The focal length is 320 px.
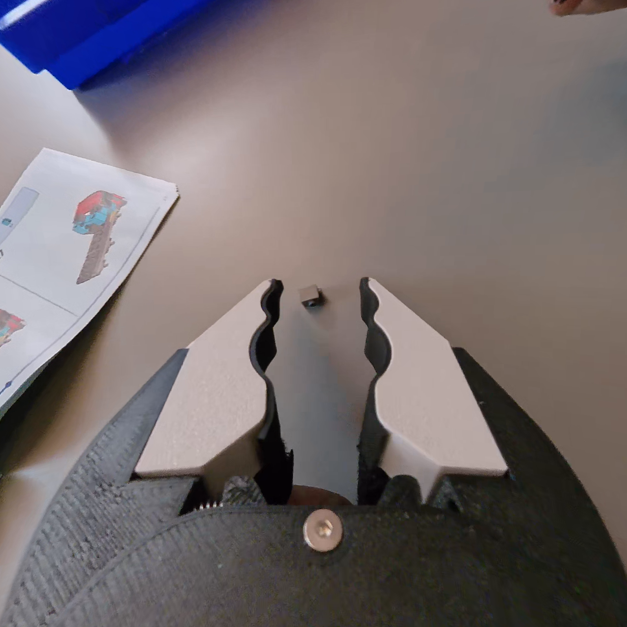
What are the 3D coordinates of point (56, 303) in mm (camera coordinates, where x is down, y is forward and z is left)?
(-6, 192, 151)

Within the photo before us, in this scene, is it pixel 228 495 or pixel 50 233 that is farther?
pixel 50 233

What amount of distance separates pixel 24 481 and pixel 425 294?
0.23 m

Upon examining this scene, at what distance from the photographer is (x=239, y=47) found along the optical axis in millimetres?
239

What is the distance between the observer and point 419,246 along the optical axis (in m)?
0.16

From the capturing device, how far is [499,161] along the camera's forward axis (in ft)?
0.56

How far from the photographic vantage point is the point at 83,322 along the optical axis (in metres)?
0.18

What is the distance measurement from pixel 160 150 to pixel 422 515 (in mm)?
256

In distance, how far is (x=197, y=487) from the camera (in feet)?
0.20

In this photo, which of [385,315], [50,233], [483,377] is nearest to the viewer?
[483,377]

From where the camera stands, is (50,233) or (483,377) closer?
(483,377)

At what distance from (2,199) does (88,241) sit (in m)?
0.09

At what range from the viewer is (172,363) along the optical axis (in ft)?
0.29

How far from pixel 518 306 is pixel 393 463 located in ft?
0.38

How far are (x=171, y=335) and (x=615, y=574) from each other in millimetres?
182

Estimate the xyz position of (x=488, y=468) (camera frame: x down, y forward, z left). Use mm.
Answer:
(31, 61, -35)

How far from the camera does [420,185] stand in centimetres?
17.5

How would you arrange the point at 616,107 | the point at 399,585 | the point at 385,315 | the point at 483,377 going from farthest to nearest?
1. the point at 616,107
2. the point at 385,315
3. the point at 483,377
4. the point at 399,585

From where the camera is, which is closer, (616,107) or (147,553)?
(147,553)

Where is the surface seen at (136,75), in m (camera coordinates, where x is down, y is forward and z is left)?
(-0.185, 0.252, 0.137)

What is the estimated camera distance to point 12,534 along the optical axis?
16.0 centimetres

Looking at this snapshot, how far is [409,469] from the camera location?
0.07 m

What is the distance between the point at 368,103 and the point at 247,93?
0.09m
